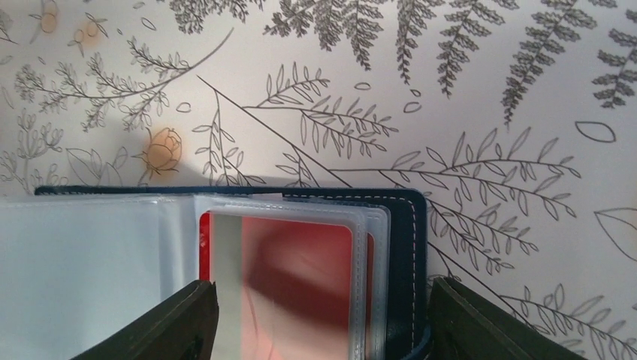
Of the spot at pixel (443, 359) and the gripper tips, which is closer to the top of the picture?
The gripper tips are nearer the top of the picture than the spot at pixel (443, 359).
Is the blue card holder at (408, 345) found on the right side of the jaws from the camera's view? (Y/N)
Y
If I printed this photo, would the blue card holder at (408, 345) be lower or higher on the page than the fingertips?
The blue card holder at (408, 345) is lower in the photo.
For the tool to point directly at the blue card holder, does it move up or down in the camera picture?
I'd say down.
